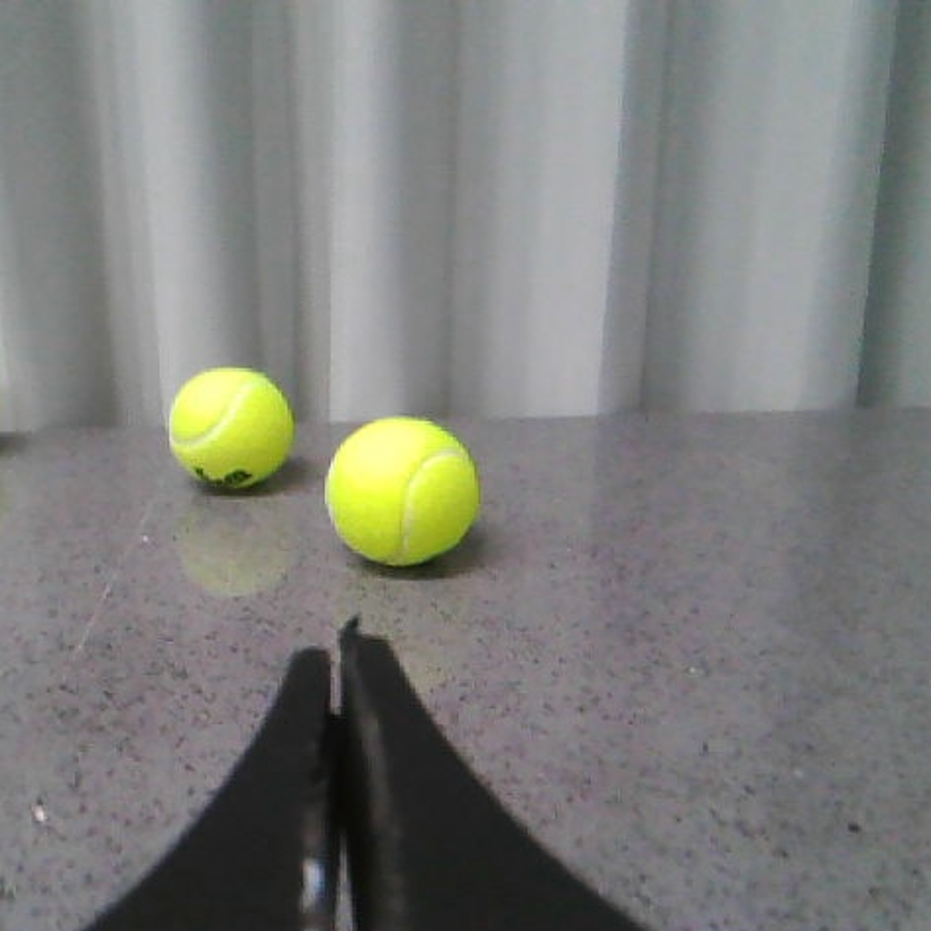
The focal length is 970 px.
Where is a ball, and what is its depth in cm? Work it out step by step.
Position in the image: (402, 483)
Endpoints: (325, 492), (479, 492)
Size in the image = 479 - 325 = 154 px
Physical size ~ 6.7 cm
Distance = focal length * physical size / size in the image = 970 * 6.7 / 154 = 42.2 cm
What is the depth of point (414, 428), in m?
0.423
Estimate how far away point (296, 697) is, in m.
0.098
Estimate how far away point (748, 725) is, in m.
0.317
